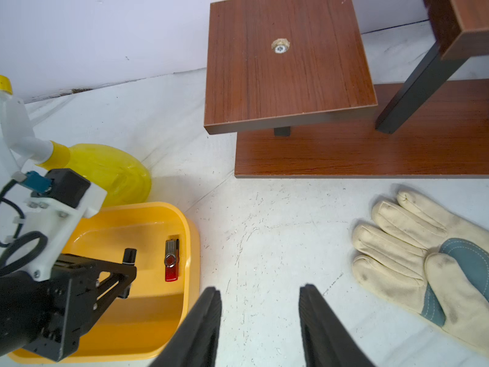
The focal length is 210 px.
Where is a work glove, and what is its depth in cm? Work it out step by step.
Location: (428, 263)
Edges: (438, 327), (488, 230)
Size in pixels = √((488 − 438)² + (327 − 230)²) = 109 px
Actual size ≈ 13.7 cm
Distance = focal length × actual size / size in pixels = 210 × 13.7 / 109 = 26.4 cm
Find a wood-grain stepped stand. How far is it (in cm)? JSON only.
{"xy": [284, 63], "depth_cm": 19.5}
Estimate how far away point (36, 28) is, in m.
0.34
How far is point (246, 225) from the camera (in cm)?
32.1
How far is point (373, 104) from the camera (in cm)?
16.9
